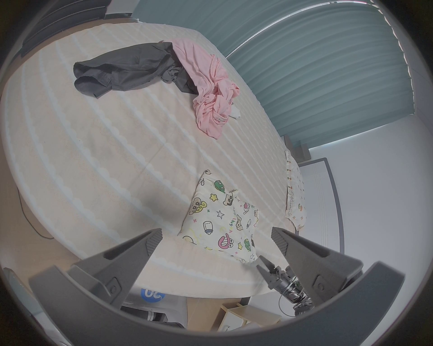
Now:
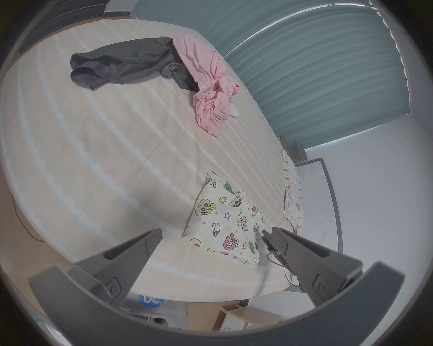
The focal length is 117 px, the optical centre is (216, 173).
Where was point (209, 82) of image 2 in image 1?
[208, 85]
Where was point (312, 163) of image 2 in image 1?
[315, 163]
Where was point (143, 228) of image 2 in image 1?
[145, 226]
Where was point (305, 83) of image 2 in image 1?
[308, 82]
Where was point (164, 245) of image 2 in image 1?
[164, 242]
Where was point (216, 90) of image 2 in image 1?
[216, 94]
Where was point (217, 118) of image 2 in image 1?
[217, 121]
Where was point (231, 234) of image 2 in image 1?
[226, 234]
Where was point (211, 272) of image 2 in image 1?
[209, 269]
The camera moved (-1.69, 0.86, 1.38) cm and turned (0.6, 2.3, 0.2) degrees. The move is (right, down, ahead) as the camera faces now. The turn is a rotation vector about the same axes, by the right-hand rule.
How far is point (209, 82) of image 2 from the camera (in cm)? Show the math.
Match in image 1: (208, 85)
Lens distortion: too large to triangulate
Depth ≈ 30.3 cm
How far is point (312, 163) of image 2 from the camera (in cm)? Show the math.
Match in image 1: (315, 163)
Lens distortion: too large to triangulate
Depth ≈ 127.9 cm
